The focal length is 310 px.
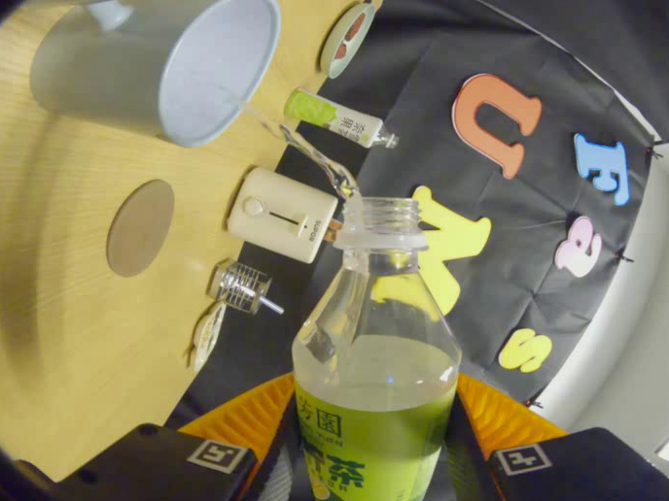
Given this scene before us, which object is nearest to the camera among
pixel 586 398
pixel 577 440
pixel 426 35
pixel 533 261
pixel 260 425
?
pixel 577 440

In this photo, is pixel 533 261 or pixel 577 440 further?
pixel 533 261

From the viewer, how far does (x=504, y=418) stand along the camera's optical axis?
8.2cm

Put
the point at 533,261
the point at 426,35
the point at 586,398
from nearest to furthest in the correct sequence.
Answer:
the point at 426,35 < the point at 533,261 < the point at 586,398

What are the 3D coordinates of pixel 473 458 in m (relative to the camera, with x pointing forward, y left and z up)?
(0.065, -0.037, -0.072)

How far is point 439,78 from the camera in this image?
68.7 cm

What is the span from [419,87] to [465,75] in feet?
0.50

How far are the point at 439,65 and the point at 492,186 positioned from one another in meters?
0.43

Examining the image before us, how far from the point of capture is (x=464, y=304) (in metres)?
0.89

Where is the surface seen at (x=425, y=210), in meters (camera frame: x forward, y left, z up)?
(0.806, -0.241, 0.124)

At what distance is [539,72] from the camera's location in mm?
667

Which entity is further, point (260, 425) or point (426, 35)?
point (426, 35)

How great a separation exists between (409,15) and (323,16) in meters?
0.46

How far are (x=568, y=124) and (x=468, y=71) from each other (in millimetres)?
411

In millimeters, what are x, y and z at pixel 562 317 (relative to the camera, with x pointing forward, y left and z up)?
(927, -847, -302)

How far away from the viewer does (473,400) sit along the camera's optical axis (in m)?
0.10

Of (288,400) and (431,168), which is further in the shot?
(431,168)

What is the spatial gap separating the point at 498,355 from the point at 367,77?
1106 mm

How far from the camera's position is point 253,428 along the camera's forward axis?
0.293 feet

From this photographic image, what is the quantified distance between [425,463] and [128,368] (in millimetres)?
442

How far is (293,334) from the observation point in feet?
2.88

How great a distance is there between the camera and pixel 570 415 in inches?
44.90

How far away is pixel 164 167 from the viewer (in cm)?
28.0
